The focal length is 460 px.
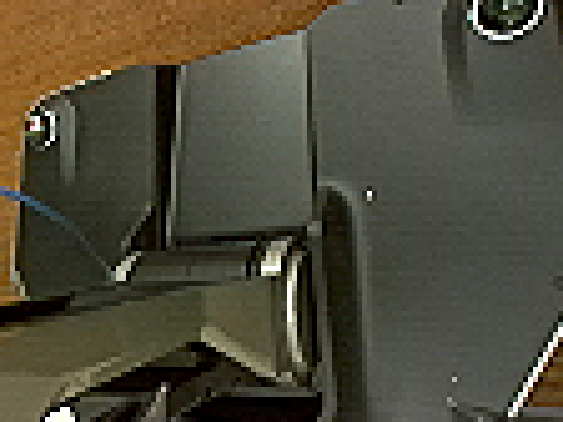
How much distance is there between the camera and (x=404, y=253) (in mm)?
403

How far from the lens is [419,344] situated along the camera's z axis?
1.284ft

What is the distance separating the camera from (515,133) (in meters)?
0.397

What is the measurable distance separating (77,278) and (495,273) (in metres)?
0.453

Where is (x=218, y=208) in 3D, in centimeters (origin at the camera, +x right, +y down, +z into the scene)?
(-7.2, -0.3, 51.0)

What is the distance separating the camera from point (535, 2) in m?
0.393

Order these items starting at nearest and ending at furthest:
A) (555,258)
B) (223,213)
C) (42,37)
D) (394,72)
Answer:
(555,258) < (394,72) < (223,213) < (42,37)

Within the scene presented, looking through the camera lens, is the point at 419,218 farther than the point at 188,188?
No

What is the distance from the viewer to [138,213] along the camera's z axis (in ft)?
1.706

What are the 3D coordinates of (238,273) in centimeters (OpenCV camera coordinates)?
(-3.4, 4.9, 35.4)

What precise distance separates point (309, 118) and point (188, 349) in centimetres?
28.8

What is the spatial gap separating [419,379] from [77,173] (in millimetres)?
455

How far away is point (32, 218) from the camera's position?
583 millimetres

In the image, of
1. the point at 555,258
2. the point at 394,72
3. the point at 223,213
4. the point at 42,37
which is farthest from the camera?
the point at 42,37

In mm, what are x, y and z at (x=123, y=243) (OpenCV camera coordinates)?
(-187, 39, 521)

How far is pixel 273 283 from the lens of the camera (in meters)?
0.347

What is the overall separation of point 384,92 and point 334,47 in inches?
2.84

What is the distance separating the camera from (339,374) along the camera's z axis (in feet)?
1.316

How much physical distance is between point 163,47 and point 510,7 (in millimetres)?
601

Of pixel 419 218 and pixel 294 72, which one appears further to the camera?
pixel 294 72

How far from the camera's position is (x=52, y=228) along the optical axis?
0.568 meters

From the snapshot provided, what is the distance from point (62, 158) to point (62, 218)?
0.081 m

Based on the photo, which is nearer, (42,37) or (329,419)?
(329,419)
